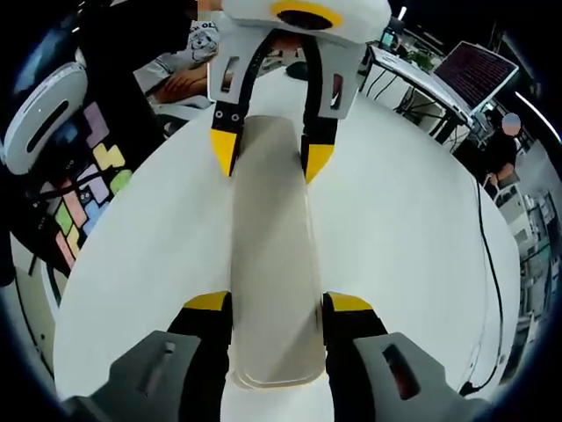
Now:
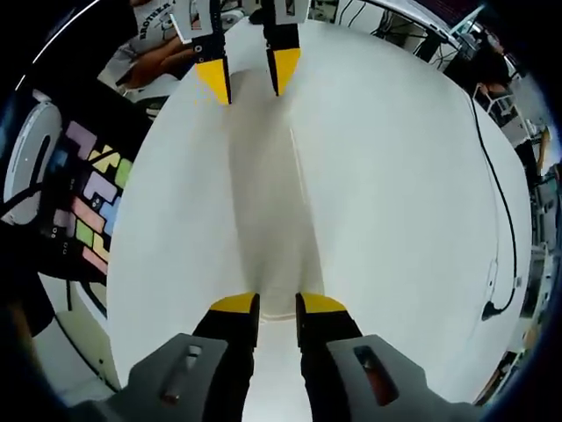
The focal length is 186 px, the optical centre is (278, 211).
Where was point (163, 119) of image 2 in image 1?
[175, 143]
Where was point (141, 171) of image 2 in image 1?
[136, 188]
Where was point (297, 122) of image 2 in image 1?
[307, 190]
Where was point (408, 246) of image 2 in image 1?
hidden
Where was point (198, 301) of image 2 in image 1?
hidden
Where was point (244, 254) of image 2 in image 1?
hidden
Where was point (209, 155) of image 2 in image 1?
[208, 199]
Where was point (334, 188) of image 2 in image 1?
[329, 269]
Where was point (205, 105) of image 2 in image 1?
hidden
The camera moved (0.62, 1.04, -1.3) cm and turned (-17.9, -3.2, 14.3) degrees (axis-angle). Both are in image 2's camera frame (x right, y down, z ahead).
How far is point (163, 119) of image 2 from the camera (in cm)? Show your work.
Same point in image 1: (175, 143)
Lens distortion: too large to triangulate
Estimated depth ≈ 18.6 cm
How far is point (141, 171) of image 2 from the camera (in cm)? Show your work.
Same point in image 1: (136, 188)
Lens distortion: too large to triangulate
Estimated depth ≈ 17.3 cm
